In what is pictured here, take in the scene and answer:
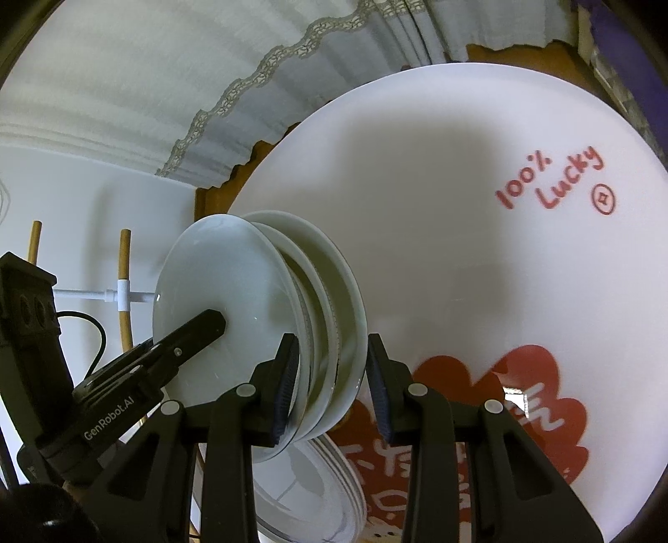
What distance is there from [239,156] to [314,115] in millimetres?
1285

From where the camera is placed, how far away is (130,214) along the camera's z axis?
1.154 m

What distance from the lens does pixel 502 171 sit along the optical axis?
0.420 feet

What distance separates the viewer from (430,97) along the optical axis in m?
0.150

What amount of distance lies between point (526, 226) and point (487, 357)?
8.5 cm

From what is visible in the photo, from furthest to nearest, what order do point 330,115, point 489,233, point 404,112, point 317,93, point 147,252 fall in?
point 147,252 > point 317,93 > point 330,115 > point 404,112 > point 489,233

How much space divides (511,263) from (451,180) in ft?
0.218

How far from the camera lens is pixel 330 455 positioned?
0.145 meters

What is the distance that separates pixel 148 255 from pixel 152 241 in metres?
0.090

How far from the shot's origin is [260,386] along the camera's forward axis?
0.262ft

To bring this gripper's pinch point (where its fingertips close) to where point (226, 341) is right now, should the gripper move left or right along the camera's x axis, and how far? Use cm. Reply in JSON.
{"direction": "left", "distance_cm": 6.6}

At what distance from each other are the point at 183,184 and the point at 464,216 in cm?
183.7

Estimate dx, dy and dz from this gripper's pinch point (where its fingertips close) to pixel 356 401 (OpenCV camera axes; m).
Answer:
(0.021, 0.059, 0.050)

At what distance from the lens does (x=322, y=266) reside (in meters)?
0.117

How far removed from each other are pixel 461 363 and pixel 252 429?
132mm

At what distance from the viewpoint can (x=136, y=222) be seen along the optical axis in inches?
46.71

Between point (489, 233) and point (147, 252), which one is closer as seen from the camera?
point (489, 233)

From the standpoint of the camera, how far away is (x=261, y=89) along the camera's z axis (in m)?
0.847

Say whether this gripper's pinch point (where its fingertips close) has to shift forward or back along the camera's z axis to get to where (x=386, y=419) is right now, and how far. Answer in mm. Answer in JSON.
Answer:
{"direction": "back", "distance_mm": 59}

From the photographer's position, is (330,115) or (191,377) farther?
(330,115)

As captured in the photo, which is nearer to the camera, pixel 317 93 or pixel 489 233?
pixel 489 233

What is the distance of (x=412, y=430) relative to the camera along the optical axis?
0.206 feet

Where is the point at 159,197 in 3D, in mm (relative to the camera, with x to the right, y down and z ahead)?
(-1078, -511, 1334)

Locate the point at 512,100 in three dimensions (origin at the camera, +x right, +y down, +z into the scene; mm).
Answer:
(133, -127, 115)

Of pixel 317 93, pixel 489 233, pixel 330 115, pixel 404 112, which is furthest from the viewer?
pixel 317 93

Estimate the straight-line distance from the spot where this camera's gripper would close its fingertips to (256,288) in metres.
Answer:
0.052

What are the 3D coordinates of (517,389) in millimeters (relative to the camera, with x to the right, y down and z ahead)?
(119, 71, 117)
